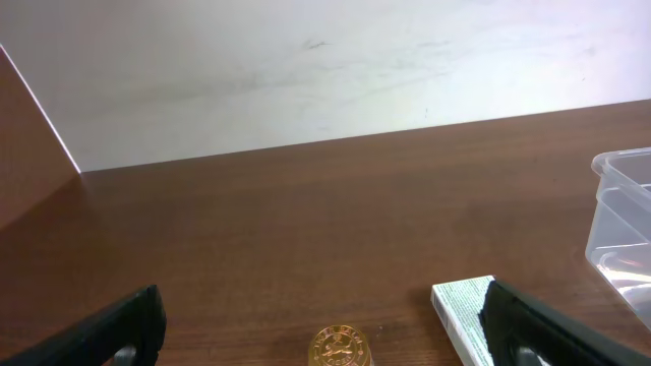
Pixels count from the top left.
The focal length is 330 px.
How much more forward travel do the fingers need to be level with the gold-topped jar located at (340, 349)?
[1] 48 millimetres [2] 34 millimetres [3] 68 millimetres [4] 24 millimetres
3
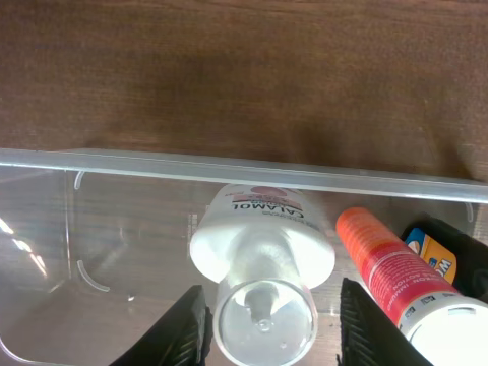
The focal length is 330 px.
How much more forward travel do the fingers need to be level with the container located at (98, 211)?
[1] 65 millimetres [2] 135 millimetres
2
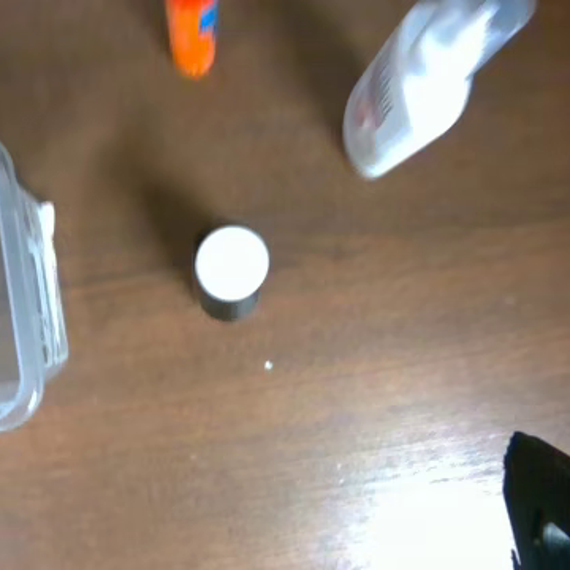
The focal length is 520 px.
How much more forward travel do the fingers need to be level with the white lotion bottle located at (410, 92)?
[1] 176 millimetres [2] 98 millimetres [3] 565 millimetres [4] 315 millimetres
1
